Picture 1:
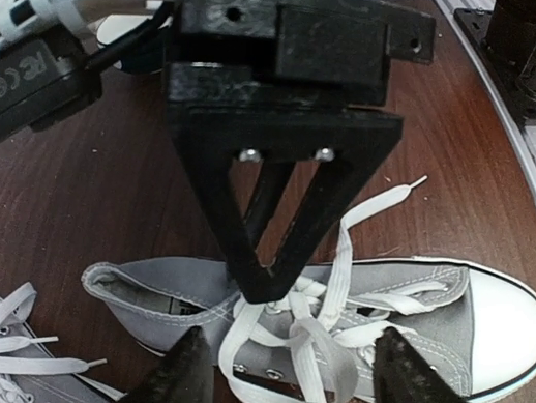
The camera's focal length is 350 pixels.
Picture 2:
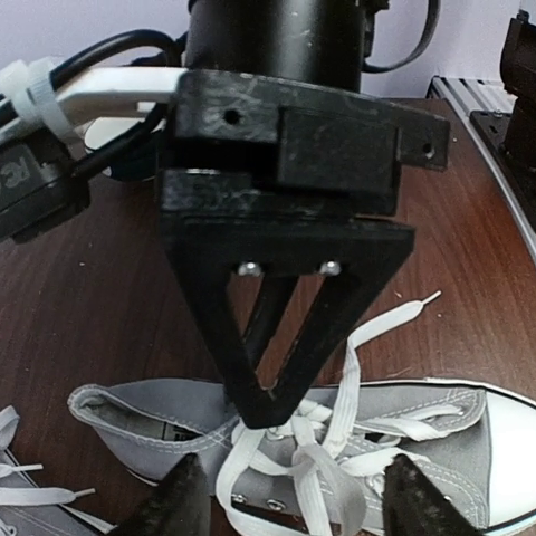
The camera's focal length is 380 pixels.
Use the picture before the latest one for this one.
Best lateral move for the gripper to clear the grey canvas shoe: left.
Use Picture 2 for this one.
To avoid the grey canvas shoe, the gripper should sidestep left.
